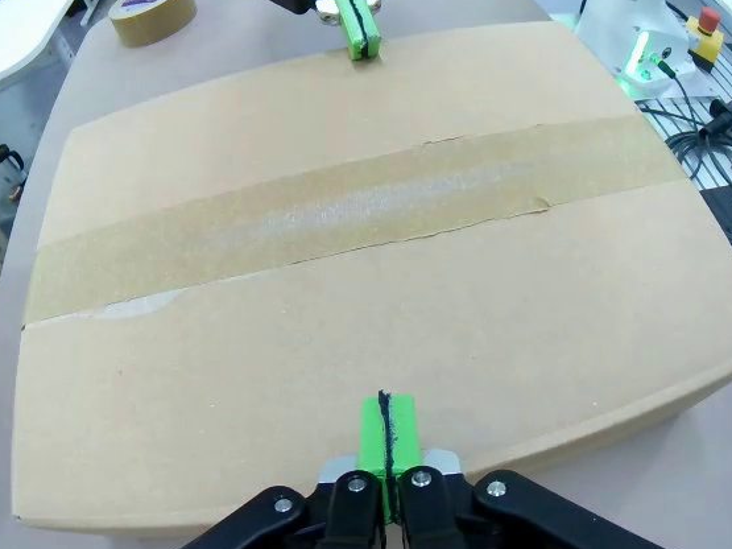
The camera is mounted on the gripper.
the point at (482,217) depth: 20 cm
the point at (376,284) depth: 19 cm
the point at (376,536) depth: 9 cm
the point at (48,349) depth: 18 cm
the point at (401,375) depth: 17 cm
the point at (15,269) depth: 35 cm
